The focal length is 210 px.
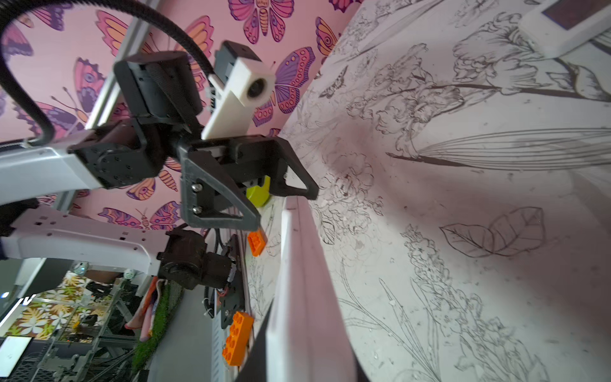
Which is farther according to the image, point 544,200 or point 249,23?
point 249,23

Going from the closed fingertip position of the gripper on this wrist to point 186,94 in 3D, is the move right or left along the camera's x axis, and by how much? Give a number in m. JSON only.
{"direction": "left", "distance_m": 0.122}

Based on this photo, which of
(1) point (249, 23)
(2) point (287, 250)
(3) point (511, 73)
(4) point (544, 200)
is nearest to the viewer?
(2) point (287, 250)

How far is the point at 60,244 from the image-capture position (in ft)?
1.044

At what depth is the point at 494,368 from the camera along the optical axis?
14.1 centimetres

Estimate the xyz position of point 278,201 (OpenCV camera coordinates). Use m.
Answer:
(-0.047, 0.032, 0.464)

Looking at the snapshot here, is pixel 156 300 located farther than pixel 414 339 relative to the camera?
Yes

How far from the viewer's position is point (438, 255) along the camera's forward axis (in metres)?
0.193

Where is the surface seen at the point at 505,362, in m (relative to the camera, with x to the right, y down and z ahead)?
(0.132, 0.107, 0.139)

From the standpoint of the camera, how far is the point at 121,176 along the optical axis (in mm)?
254

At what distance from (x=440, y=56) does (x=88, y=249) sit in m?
0.574

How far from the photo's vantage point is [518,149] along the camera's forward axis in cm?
17.8

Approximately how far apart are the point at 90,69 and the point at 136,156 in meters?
0.465

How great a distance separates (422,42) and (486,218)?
0.270 meters

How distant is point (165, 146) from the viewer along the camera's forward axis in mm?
268

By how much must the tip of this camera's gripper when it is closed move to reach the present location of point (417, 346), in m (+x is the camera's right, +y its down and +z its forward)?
(0.098, 0.073, 0.083)

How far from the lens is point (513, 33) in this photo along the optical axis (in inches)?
8.69

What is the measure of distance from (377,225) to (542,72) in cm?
19.3

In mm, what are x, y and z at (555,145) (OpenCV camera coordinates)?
(193, -28, 162)

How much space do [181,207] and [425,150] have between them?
0.259 meters

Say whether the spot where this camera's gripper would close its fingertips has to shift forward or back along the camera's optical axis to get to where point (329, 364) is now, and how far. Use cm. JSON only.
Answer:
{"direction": "back", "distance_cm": 5.8}

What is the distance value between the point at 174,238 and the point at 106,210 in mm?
418

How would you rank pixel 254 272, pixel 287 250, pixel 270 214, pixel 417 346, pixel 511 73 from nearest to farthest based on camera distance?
pixel 287 250 < pixel 417 346 < pixel 511 73 < pixel 254 272 < pixel 270 214

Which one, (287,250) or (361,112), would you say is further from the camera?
(361,112)

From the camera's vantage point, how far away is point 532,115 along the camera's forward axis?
0.180 meters

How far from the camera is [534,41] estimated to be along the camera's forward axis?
190 millimetres

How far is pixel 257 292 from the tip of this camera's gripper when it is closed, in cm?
32.9
